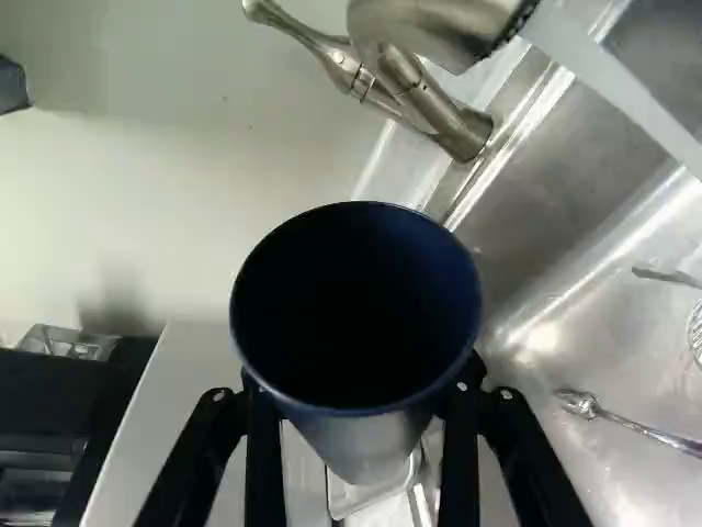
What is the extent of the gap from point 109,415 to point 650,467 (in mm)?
676

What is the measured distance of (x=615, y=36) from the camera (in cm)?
21.4

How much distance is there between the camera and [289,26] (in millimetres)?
216

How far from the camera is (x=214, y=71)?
1.038 feet

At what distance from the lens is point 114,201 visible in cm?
39.7

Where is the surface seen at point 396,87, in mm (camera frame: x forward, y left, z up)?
(205, -28, 147)

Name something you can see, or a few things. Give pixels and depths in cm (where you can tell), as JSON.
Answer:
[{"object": "stream", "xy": [625, 89]}, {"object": "metal cup", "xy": [357, 309], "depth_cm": 15.6}]

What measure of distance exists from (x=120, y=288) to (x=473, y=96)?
0.687m

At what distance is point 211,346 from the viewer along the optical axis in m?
0.475

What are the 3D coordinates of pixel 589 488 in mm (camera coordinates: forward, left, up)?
(293, -266, -248)

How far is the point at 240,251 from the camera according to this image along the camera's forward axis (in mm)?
488

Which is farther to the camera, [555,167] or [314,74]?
[314,74]

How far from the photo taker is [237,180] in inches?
15.94

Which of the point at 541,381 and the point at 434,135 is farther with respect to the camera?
the point at 541,381

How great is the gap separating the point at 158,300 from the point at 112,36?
43.2cm

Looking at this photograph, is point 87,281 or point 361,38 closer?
point 361,38

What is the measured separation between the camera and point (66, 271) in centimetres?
46.0

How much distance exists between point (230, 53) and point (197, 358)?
45.1cm
